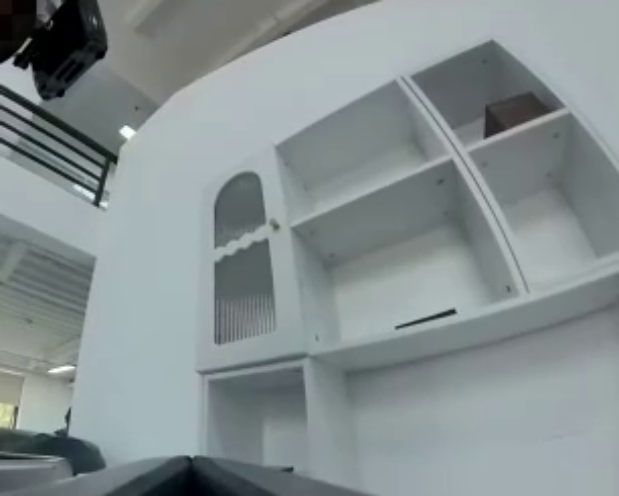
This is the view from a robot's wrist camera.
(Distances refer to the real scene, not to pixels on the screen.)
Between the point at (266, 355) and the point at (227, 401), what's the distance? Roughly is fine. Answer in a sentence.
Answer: Measured in 3D, the distance from the point at (266, 355) to the point at (227, 401) is 19 cm.
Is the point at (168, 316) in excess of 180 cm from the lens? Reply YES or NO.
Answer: NO
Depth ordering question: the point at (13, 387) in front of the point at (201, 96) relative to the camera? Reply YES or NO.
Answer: NO
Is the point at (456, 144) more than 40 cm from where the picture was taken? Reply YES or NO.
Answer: YES
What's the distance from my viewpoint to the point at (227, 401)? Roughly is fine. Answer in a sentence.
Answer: Along the camera's viewing axis, the point at (227, 401) is 66 cm out.
